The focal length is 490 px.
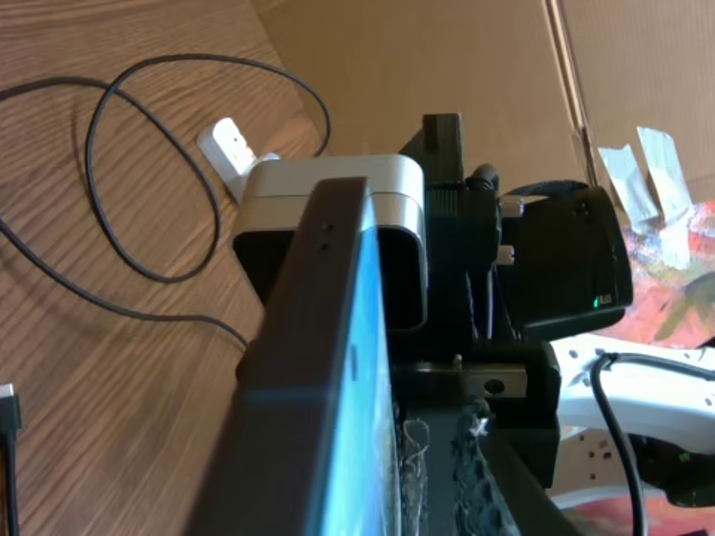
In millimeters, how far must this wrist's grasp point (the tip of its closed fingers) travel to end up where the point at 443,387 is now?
55

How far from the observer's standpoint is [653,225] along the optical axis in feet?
2.941

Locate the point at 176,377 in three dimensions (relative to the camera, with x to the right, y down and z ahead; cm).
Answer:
(-15.2, 9.2, 41.6)

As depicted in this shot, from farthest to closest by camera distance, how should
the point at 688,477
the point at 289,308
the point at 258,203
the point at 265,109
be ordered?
1. the point at 265,109
2. the point at 688,477
3. the point at 258,203
4. the point at 289,308

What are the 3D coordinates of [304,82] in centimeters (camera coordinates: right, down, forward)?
(-9.0, -32.1, 84.3)

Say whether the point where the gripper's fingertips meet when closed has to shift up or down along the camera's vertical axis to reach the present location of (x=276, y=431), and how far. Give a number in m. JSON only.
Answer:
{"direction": "up", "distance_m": 0.017}

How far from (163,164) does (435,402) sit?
0.426 m

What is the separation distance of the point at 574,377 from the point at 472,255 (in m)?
0.210

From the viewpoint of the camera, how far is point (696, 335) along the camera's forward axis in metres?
1.019

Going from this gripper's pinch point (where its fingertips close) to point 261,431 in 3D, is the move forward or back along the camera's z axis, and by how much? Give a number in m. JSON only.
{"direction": "back", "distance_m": 0.044}

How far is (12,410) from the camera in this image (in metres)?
0.290

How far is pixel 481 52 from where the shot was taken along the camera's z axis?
2.541 feet

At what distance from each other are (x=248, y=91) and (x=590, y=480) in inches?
24.67

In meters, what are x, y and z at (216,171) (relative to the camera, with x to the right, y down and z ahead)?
(-0.158, -0.109, 0.558)

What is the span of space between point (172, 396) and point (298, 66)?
0.622 m

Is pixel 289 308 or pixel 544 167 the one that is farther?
pixel 544 167

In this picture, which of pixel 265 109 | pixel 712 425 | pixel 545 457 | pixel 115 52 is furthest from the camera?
pixel 265 109

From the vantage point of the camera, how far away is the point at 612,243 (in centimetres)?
18.9

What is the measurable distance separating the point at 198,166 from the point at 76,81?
140mm

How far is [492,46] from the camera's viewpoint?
0.767 metres

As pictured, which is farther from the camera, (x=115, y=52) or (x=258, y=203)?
(x=115, y=52)

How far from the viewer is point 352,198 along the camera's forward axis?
0.090m

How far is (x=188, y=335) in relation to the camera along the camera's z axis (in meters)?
0.443

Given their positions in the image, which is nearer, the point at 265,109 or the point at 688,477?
the point at 688,477

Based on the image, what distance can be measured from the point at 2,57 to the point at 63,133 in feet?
0.195

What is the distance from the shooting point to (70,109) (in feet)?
1.307

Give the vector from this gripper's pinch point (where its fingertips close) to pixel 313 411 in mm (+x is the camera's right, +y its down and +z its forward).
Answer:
(-10, -19, -43)
